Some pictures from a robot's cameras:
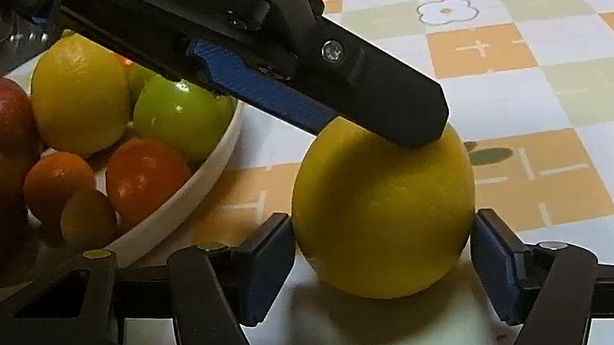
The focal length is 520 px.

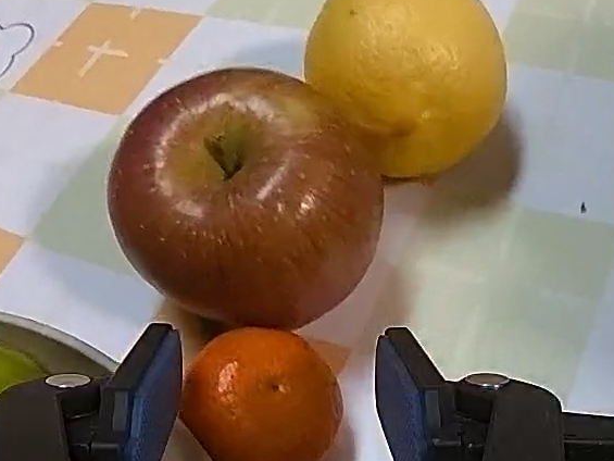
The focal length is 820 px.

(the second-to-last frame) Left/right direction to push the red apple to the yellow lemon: right.
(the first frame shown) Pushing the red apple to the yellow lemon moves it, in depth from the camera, closer
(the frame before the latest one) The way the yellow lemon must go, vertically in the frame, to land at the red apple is up.
